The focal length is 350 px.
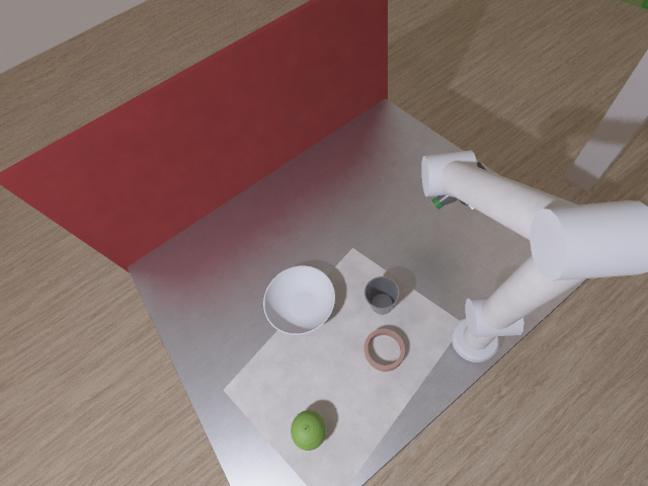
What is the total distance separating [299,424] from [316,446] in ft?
0.18

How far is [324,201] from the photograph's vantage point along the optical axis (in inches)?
43.44

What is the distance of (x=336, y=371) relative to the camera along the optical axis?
844 millimetres

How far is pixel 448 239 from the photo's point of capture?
3.195 feet

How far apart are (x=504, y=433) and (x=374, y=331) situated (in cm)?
98.2

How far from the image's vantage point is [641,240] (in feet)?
1.05

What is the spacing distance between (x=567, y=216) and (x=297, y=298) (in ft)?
2.31

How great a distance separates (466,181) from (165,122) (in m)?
0.72

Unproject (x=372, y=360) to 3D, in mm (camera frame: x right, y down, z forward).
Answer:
(111, 273, 820)

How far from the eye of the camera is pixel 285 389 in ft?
2.76

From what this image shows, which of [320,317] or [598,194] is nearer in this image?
[320,317]

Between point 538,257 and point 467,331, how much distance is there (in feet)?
1.39

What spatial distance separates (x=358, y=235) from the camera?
102.4 cm

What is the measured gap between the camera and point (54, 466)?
1.61 metres

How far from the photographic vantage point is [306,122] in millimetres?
1142

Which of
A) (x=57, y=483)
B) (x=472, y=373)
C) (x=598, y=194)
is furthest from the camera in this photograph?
(x=598, y=194)

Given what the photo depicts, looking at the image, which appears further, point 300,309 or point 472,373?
point 300,309

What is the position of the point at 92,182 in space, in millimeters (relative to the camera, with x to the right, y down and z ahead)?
(-559, -146, 857)

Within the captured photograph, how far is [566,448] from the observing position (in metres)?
1.36

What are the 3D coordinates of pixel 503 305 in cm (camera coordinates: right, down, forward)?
(27.6, 9.6, 54.4)

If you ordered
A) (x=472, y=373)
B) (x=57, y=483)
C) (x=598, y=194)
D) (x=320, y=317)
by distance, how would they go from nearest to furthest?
1. (x=472, y=373)
2. (x=320, y=317)
3. (x=57, y=483)
4. (x=598, y=194)

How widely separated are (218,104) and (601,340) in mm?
1766

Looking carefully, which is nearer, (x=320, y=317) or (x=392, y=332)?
(x=392, y=332)
